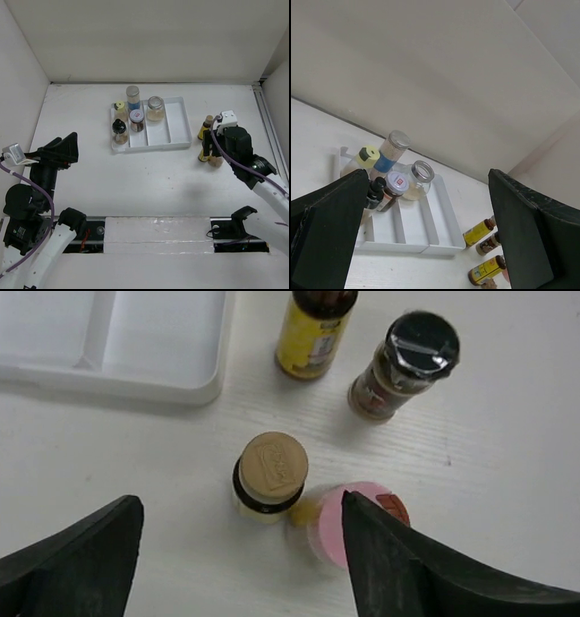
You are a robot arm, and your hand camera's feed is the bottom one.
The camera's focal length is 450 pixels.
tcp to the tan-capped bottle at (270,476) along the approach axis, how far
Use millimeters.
About 23 mm.
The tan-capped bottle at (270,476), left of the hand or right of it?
Right.
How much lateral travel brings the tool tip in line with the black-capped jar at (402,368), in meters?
Right 0.084 m.
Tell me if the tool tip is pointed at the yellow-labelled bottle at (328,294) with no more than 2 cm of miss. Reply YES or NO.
NO.
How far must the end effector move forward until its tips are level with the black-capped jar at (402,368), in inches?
About 4.1 in.
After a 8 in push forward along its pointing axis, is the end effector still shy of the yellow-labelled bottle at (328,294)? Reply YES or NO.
NO.
